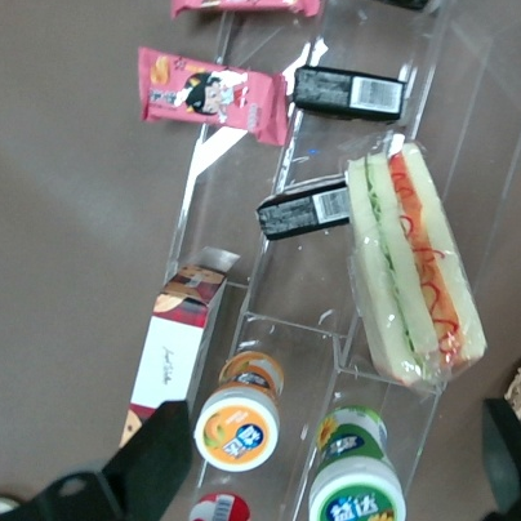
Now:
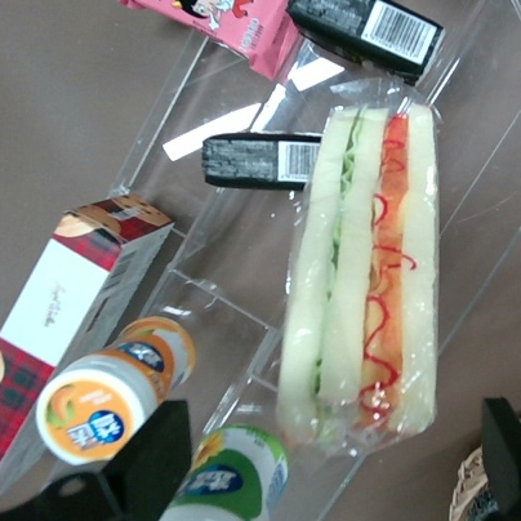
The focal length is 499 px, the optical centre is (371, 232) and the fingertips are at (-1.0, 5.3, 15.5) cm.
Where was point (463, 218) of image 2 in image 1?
[451, 206]
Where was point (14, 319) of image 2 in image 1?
[139, 386]
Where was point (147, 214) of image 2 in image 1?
[207, 277]
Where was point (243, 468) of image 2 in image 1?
[358, 432]
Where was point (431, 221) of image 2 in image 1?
[443, 222]
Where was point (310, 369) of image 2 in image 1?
[403, 338]
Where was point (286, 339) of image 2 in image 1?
[380, 326]
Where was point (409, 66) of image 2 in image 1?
[389, 116]
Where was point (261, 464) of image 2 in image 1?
[368, 427]
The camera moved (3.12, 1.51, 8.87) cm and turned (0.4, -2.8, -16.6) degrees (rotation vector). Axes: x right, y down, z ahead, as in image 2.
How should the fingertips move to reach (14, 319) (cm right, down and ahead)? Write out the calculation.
Same point in image 1: (139, 386)
Lens distortion: small
Corrected for the turn = (139, 386) rotated by (-0.4, 2.8, 16.6) degrees = (134, 318)
Parallax in x = 134 - 14 = 120 px
Pixels from centre = 134 - 371 = -237 px
Depth = (focal length · move right - pixels from centre · move ahead) / parallax = (499 · 3.12 - (-237) · 8.87) / 120 = (1556.88 - (-2102.19)) / 120 = 3659.07 / 120 = 30.5 cm
Right of the camera ≈ -22.1 cm
Down from the camera ≈ 5.4 cm
From the fingertips = (right, down, depth) - fingertips = (-22.1, 5.4, 30.5) - (-1.0, 5.3, 15.5) = (-21.1, 0.1, 15.0) cm
Would closing now pinch that exact spot? no
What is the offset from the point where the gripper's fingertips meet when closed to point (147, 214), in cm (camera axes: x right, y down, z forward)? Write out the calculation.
Same point in image 1: (207, 277)
Lens distortion: small
Corrected for the turn = (207, 277) rotated by (-0.4, 2.8, 16.6) degrees = (227, 235)
Parallax in x = 227 - 147 = 80 px
Pixels from centre = 227 - 371 = -144 px
Depth = (focal length · move right - pixels from centre · move ahead) / parallax = (499 · 3.12 - (-144) · 8.87) / 80 = (1556.88 - (-1277.28)) / 80 = 2834.16 / 80 = 35.4 cm
Right of the camera ≈ -16.1 cm
Down from the camera ≈ -1.3 cm
From the fingertips = (right, down, depth) - fingertips = (-16.1, -1.3, 35.4) - (-1.0, 5.3, 15.5) = (-15.1, -6.6, 19.9) cm
Would closing now pinch that exact spot? no
